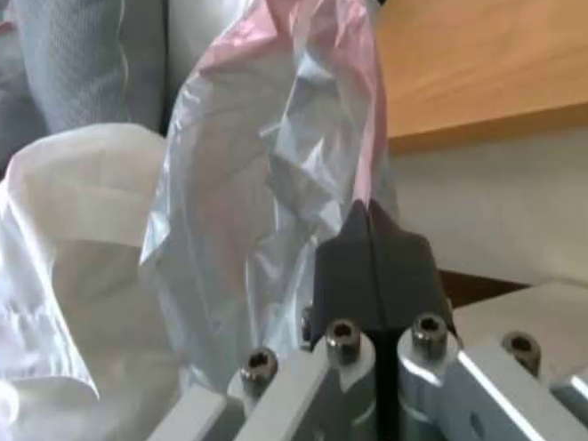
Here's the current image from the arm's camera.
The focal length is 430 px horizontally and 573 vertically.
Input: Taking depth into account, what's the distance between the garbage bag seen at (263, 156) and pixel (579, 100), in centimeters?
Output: Estimated: 16.8 cm.
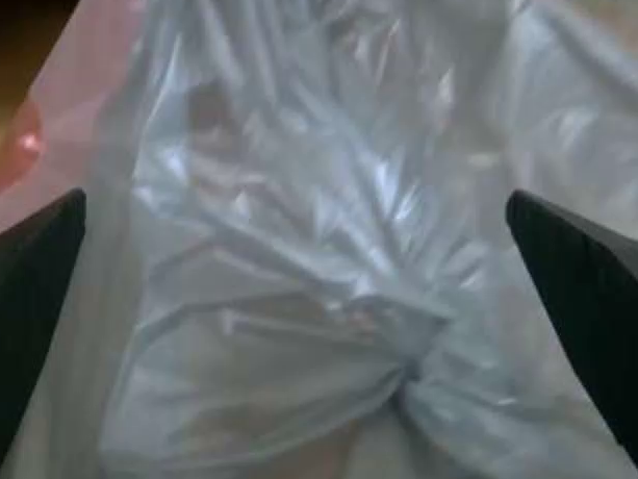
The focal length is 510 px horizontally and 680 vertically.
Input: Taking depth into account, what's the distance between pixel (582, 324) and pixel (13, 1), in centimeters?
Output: Estimated: 55.7 cm.
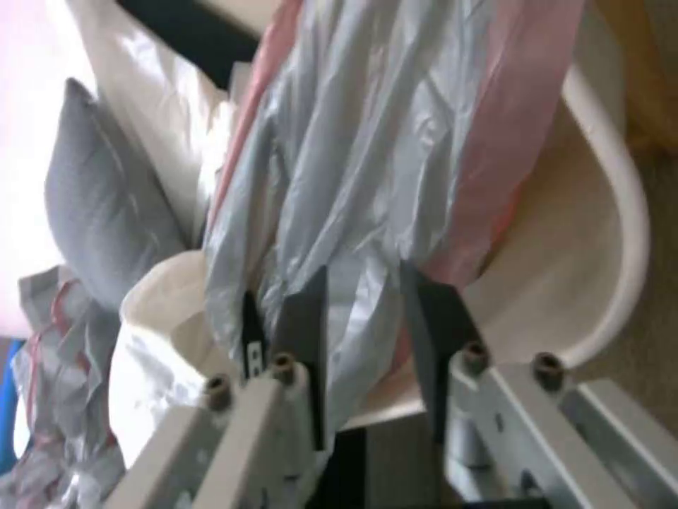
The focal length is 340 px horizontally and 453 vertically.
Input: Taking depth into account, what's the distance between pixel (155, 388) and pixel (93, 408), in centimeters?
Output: Estimated: 40.0 cm.
